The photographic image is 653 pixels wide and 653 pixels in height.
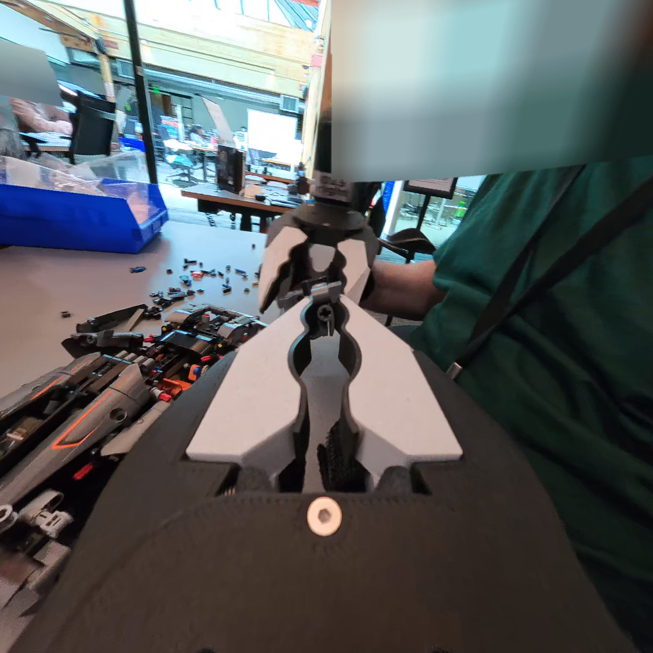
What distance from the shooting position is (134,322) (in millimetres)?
338

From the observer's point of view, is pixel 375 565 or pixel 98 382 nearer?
pixel 375 565

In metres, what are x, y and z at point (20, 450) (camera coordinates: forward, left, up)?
(0.144, 0.161, -0.065)

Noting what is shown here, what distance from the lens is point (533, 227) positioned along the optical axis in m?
0.239

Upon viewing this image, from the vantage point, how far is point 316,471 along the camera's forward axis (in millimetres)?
219

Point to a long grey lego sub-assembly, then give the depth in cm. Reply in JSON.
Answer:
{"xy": [323, 311], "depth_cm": 13.0}

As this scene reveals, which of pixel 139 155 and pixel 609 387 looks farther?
pixel 139 155

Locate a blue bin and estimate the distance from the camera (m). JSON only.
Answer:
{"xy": [78, 215], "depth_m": 0.471}

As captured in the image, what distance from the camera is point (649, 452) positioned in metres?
0.166

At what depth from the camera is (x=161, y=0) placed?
4.473 meters

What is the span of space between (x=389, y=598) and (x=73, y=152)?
8.822 feet

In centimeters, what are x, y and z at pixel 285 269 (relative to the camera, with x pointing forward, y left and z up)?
(21.9, 3.2, 4.5)

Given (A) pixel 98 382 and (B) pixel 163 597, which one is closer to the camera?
(B) pixel 163 597

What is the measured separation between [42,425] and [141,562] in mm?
169

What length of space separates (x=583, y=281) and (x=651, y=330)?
0.051 metres

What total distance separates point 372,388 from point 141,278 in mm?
500

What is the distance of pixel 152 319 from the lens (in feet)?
1.174

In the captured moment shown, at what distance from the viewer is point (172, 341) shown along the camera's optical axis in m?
0.264

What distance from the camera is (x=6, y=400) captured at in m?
0.180
